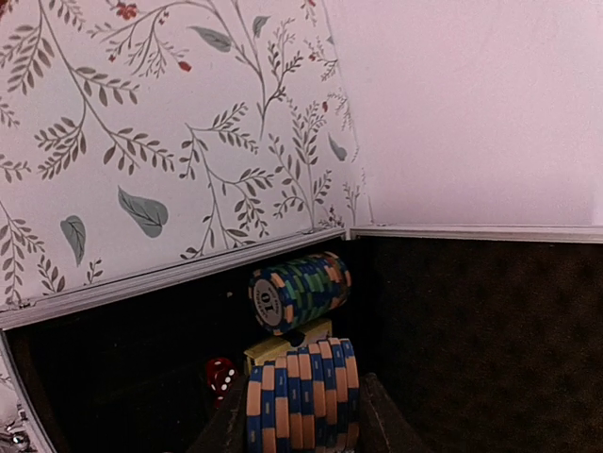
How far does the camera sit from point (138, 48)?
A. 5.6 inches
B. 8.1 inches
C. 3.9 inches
A.
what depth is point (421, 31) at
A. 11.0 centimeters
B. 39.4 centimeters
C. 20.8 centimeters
C.
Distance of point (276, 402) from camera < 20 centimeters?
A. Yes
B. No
A.
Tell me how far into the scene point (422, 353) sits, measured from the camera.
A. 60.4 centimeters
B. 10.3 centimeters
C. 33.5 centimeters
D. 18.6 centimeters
D.
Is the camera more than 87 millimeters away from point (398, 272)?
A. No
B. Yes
B.
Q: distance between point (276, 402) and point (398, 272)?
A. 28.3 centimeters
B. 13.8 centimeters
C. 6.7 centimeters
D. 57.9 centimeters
B.
